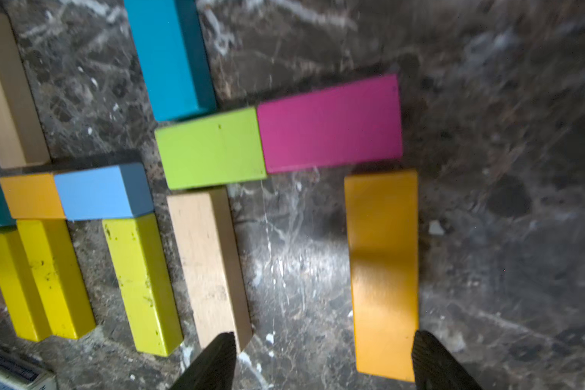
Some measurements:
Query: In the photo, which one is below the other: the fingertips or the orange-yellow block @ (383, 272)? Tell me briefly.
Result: The fingertips appear below the orange-yellow block @ (383, 272) in the photo.
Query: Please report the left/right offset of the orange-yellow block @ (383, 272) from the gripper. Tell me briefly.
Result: Just about 2.6cm right.
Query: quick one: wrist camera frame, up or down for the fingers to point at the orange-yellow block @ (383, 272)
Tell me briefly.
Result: I'd say up.
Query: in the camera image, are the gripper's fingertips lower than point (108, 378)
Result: No.
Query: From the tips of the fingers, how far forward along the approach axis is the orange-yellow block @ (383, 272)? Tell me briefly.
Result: Approx. 2.2cm.
